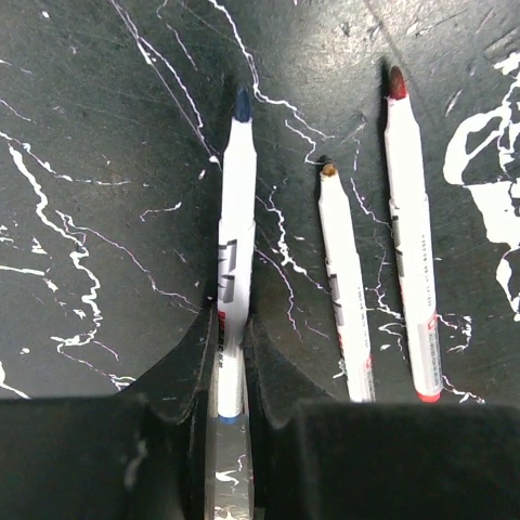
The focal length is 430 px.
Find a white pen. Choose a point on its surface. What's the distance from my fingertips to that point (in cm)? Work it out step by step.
Where the fingertips would meet: at (232, 316), depth ≈ 14.9 cm
White pen: at (410, 208), depth ≈ 11.3 cm
Forward = object depth − fingertip depth = 11.3 − 14.9 = -3.6 cm
Right of the fingertips ≈ 4.8 cm
Down from the fingertips ≈ -3.3 cm
Straight-line distance = √(forward² + right² + down²) = √((-3.6)² + 4.8² + (-3.3)²) = 6.8 cm
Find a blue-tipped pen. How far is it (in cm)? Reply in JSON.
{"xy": [243, 108], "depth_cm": 9.9}
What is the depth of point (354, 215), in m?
0.124
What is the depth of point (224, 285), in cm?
12.7
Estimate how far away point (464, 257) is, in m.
0.135
